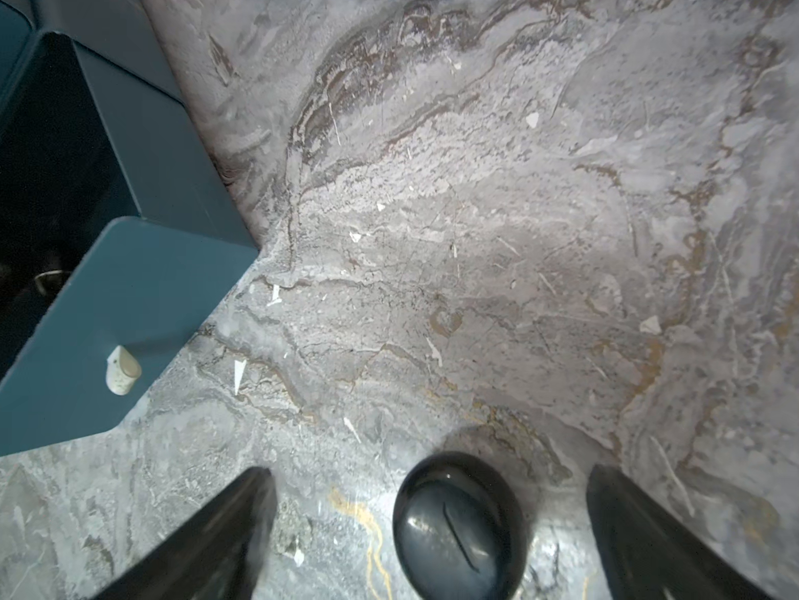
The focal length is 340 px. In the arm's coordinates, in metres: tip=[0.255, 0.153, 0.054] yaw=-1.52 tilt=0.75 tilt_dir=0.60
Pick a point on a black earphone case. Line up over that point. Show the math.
Black earphone case: at (460, 525)
Spot straight below the gripper: (486, 444)
Error right in the picture: about -0.003 m
Error up in the picture: about -0.021 m
Picture right, in the arm's axes = (cos(yaw), sin(yaw)) = (cos(-1.52), sin(-1.52)) = (0.051, -0.999)
Picture up, in the arm's axes = (-sin(yaw), cos(yaw)) = (0.999, 0.051)
Move = error right * picture right + error up * picture up = -0.003 * (0.051, -0.999) + (-0.021) * (0.999, 0.051) = (-0.021, 0.002) m
New position = tip + move = (0.255, 0.153) + (-0.021, 0.002) = (0.234, 0.155) m
Length of the move = sqrt((-0.021)^2 + 0.002^2) = 0.021 m
Already lined up (within 0.02 m)? 0.021 >= 0.02, so no
